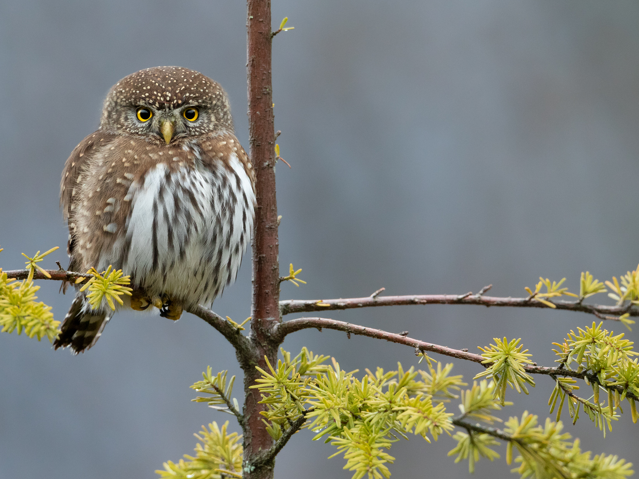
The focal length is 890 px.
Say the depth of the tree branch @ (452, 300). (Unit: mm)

459 millimetres.

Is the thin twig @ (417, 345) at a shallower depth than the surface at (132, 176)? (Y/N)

Y.

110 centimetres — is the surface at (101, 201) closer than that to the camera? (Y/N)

Y.

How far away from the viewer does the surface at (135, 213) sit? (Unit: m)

0.583 metres.

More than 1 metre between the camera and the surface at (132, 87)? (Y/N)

N.

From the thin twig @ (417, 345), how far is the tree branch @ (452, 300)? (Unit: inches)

1.5 inches.

